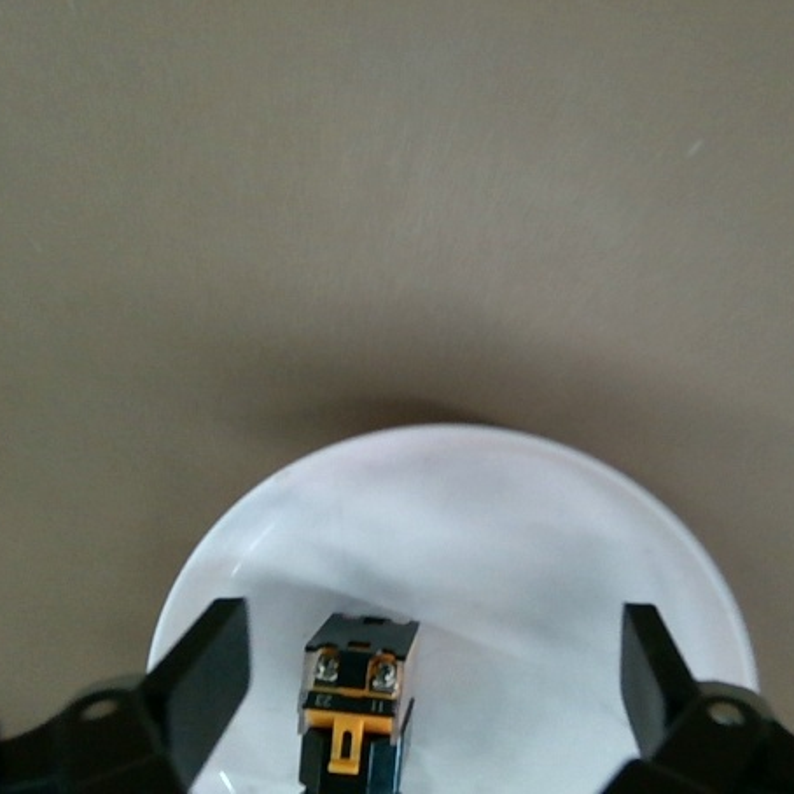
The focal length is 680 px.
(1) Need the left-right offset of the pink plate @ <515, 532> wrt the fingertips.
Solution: right by 20 millimeters
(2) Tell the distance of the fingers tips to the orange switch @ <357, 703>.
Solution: 39 millimeters
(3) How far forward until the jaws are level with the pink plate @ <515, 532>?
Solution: 45 millimeters
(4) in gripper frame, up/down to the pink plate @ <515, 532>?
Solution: up by 7 millimeters
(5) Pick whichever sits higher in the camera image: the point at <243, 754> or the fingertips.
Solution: the fingertips
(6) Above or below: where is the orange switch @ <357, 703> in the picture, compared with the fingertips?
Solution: below
